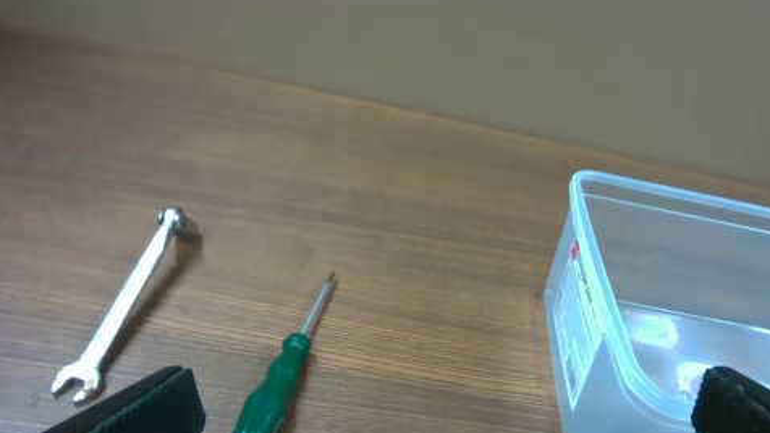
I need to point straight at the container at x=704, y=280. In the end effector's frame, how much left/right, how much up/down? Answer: Right by 18.2 centimeters, then down by 14.1 centimeters.
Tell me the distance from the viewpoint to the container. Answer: ~37.7 centimeters.
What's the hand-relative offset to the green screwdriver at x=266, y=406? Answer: Left by 8.9 centimeters, then down by 12.3 centimeters, then forward by 11.1 centimeters.
